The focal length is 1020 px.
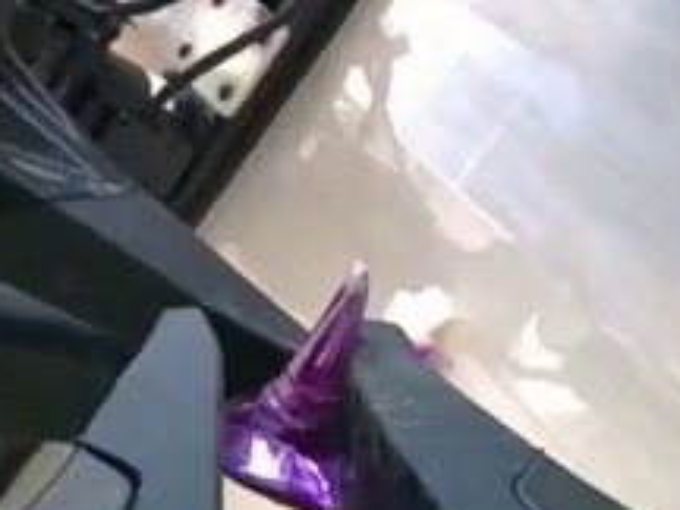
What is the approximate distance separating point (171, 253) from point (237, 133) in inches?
13.84

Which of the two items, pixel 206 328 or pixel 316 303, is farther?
pixel 316 303

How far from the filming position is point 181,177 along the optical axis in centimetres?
46.8

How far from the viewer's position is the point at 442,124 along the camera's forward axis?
1.300 feet

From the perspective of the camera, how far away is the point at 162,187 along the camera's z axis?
0.46 m

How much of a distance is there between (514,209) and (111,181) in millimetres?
246

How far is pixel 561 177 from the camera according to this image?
0.35 metres

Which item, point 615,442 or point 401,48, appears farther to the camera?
point 401,48

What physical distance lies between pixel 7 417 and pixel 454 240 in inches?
10.44

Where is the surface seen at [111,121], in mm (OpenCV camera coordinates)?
(-101, -59, 440)

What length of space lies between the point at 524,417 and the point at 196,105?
22.5 centimetres

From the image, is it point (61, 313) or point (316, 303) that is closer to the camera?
point (61, 313)

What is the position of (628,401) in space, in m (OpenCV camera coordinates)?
(0.080, 0.041, 0.305)

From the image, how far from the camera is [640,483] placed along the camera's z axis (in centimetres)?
29.5

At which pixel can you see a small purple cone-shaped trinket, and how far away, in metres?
(306, 413), 0.101 metres

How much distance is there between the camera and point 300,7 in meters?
0.45

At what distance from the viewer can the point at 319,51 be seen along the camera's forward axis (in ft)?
1.52

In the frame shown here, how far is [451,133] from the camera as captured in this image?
1.282 feet
